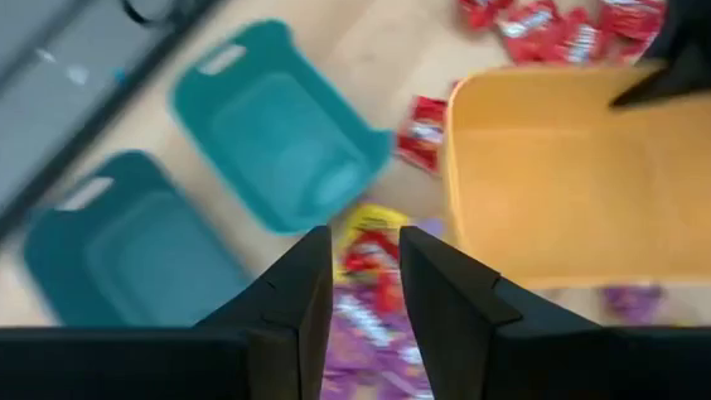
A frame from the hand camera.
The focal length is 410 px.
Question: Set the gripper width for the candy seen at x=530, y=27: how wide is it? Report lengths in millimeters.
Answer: About 73 mm.

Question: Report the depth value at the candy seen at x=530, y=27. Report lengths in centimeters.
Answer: About 49 cm.

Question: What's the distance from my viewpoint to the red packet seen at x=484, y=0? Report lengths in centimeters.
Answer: Estimated at 50 cm.

